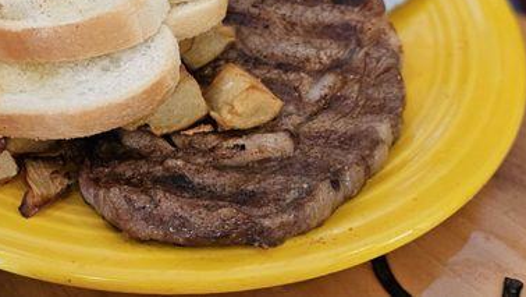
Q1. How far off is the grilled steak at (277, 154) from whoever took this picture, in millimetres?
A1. The depth is 426 millimetres.

